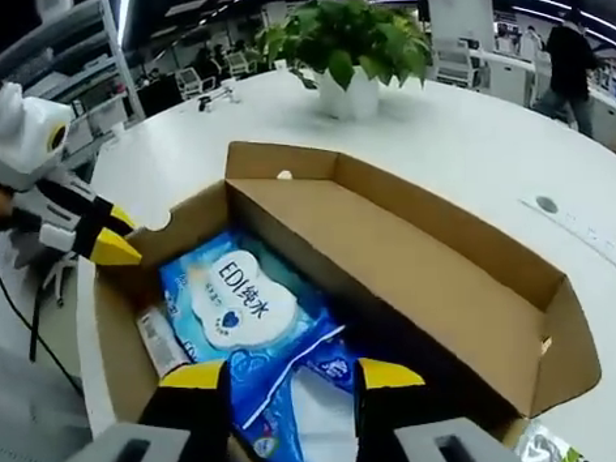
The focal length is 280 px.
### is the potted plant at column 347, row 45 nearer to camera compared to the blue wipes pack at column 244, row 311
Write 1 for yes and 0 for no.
0

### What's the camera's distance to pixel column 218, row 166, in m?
0.502m

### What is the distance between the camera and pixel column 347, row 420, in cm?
12.7cm

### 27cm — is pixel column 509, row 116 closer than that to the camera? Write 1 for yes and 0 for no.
0

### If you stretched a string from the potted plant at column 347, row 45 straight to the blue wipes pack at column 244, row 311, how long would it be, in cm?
49.9cm

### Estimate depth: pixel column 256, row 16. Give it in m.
4.830m

